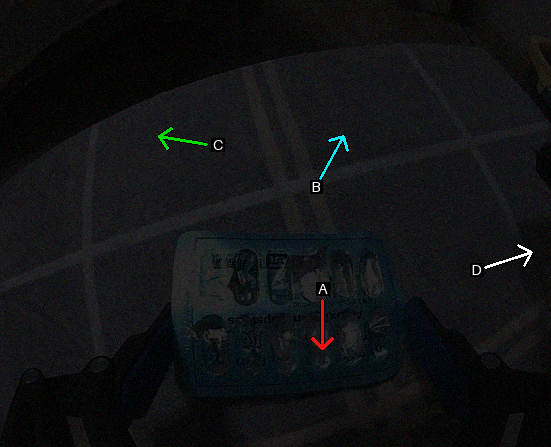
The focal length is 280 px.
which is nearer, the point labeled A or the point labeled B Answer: Closer: the point labeled A
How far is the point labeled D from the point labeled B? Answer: Just about 141 mm.
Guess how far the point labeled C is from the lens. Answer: 160 mm or so.
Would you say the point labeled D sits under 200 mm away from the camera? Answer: yep
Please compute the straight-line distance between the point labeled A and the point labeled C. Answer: I get 148 mm.
